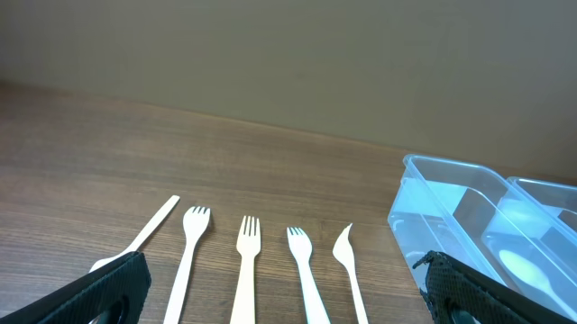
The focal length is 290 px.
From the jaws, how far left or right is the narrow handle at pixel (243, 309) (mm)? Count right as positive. -39
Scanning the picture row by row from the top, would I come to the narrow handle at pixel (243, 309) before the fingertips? no
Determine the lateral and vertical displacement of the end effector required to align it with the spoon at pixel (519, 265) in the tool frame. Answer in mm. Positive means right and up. [278, -193]
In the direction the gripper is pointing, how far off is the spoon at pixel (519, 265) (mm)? 189
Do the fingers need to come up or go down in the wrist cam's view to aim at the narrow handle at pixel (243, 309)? down
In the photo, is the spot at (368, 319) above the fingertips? no
